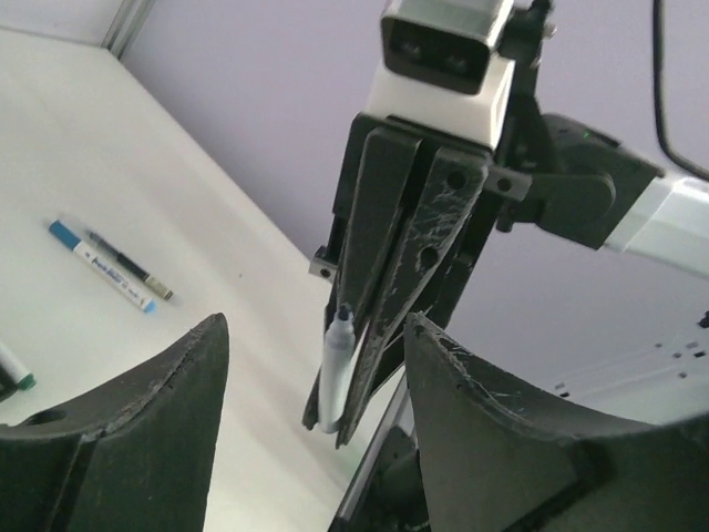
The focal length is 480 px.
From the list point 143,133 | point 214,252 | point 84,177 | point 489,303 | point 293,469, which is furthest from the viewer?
point 489,303

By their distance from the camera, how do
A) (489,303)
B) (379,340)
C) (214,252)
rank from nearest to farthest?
1. (379,340)
2. (214,252)
3. (489,303)

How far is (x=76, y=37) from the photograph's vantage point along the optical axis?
71.2cm

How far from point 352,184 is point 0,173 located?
1.325 ft

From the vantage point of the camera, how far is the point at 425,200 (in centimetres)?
19.4

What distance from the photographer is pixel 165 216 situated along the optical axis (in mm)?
561

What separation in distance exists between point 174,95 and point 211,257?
0.382 metres

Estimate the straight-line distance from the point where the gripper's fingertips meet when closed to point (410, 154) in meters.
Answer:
0.083

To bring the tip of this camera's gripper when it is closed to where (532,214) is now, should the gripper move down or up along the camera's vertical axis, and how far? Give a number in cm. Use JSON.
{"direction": "up", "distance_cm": 4.8}

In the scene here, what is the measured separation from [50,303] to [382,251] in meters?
0.322

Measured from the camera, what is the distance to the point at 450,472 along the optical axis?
0.097 m

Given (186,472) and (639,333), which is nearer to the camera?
(186,472)

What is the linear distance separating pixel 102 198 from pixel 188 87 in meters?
0.356

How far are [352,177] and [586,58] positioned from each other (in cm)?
54.5

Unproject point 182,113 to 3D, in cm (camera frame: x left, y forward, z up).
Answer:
(29.5, 79.3, 26.0)

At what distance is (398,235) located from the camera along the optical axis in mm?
199

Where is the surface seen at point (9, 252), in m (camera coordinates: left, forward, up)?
(0.293, 0.381, 0.012)

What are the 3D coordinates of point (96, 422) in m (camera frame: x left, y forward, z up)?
(0.038, 0.067, -0.023)

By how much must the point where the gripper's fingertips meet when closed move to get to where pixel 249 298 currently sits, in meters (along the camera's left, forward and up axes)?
(0.115, 0.419, -0.021)

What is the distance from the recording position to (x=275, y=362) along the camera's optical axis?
522 mm

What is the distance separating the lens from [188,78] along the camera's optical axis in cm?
77.4

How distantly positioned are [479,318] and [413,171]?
0.584 metres

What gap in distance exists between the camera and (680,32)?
586mm

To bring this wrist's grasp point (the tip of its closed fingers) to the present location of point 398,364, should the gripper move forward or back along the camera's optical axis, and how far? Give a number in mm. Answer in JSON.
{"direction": "forward", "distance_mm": 74}

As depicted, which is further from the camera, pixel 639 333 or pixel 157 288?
pixel 639 333

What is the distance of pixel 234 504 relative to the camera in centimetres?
37.4

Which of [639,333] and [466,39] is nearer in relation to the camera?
[466,39]
